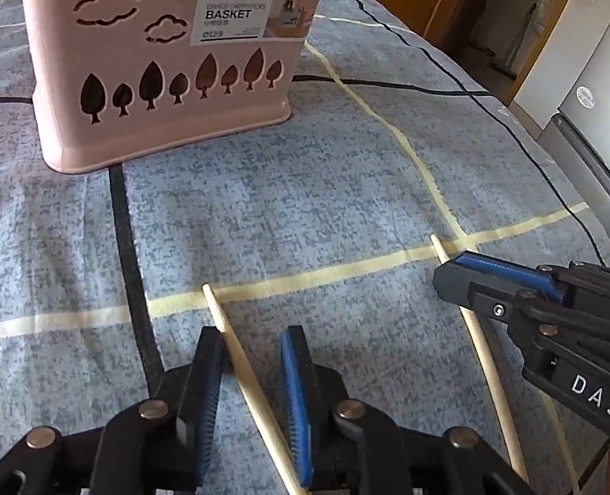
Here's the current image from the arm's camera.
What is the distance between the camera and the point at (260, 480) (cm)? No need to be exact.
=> Approx. 10 centimeters.
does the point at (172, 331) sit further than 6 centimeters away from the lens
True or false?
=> True.
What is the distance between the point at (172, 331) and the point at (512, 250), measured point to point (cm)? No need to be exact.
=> Approx. 20 centimeters.
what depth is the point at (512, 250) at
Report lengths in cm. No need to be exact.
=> Approx. 21 centimeters.
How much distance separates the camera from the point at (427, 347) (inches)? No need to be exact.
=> Approx. 6 inches.
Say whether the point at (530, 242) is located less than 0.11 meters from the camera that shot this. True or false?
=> False.
